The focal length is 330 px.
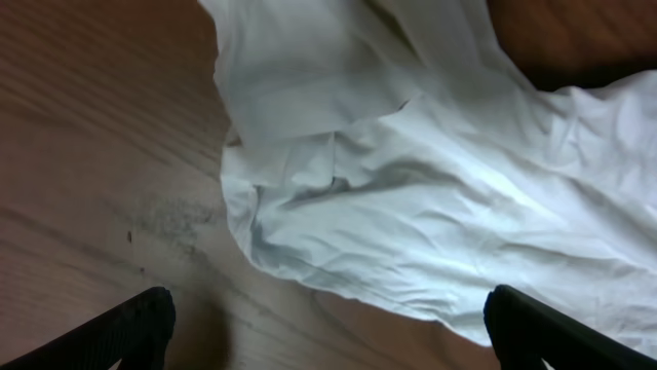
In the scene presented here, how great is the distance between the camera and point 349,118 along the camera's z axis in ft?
0.68

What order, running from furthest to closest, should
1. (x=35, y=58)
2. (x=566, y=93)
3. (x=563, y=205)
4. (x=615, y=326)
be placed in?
(x=615, y=326) → (x=563, y=205) → (x=566, y=93) → (x=35, y=58)

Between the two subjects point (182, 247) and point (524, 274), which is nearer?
point (182, 247)

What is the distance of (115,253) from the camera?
0.690ft

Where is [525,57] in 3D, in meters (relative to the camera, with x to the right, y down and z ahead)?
(0.124, -0.083, 0.211)

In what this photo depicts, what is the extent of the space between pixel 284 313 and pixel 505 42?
232 mm

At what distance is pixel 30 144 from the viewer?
188 mm

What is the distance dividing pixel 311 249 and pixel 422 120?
0.11 meters

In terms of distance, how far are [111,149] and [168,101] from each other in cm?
4.5

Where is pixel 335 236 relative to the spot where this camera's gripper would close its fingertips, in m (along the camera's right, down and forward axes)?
(0.004, 0.001, 0.131)

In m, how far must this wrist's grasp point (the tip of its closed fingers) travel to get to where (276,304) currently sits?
0.15

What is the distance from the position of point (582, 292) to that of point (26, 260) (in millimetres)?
397

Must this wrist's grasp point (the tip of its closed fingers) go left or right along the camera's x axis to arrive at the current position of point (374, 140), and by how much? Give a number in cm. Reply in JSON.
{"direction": "right", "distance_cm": 2.9}

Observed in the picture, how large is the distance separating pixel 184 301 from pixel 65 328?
0.08 metres

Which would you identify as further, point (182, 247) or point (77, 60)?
point (182, 247)

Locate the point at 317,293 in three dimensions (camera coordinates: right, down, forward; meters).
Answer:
(-0.009, 0.076, 0.236)

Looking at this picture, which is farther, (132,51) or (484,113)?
(484,113)

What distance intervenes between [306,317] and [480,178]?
15.6 cm

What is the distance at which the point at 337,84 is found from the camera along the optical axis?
0.659ft

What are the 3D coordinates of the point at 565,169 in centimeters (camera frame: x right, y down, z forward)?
(16.5, -1.2, 23.2)

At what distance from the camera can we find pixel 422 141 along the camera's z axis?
0.22m

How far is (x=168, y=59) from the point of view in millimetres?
186

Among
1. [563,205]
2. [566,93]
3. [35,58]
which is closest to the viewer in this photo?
[35,58]

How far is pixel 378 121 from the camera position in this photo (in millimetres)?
210

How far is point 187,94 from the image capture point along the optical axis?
7.56 inches

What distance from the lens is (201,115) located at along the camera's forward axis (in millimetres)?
196

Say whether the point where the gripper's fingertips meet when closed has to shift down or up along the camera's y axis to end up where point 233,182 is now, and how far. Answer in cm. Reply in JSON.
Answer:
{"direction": "up", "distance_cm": 3.6}
